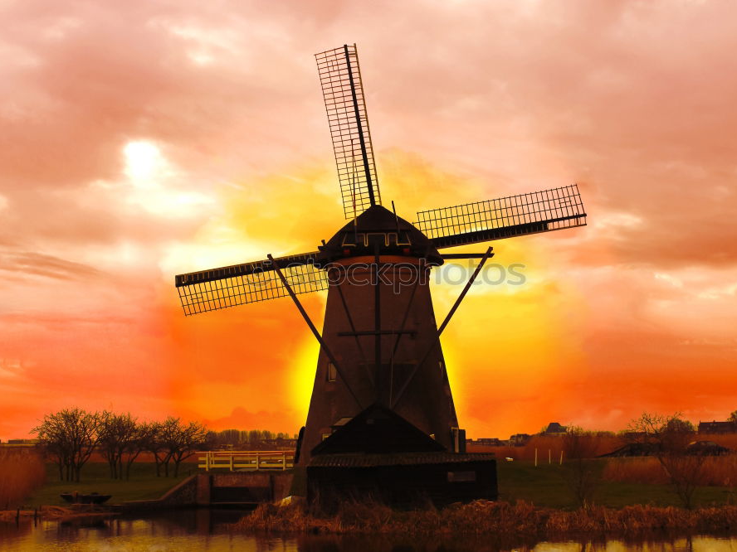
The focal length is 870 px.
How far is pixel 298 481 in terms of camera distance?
106ft

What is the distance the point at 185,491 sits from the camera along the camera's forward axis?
3681 cm

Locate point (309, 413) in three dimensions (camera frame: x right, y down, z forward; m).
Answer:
(-2.41, 5.59, 35.49)

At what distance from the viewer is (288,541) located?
24.5 metres

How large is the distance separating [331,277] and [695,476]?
1598cm

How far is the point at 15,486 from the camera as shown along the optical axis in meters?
33.5

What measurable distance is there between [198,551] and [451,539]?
6.83m

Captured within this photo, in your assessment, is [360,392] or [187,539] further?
[360,392]

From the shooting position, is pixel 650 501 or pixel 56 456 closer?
pixel 650 501

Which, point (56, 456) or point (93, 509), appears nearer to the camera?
point (93, 509)

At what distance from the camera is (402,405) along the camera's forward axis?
3311 cm

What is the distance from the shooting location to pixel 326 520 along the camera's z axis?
26.1 meters

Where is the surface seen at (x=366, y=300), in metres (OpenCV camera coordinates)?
(-0.08, 0.97, 34.45)

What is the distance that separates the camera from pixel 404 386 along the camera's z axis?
105 ft

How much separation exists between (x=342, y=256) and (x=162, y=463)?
31136mm

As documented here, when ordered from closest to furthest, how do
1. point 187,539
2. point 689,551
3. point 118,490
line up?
point 689,551, point 187,539, point 118,490

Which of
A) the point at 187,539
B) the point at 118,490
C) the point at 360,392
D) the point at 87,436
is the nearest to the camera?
the point at 187,539

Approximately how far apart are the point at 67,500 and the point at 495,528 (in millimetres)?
18923

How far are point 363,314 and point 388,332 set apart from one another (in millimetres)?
2477

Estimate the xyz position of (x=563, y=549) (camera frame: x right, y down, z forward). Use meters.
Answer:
(4.86, 6.82, 21.57)

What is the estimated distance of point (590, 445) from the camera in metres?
51.3

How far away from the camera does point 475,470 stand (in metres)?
27.9

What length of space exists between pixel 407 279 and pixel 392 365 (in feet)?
11.5
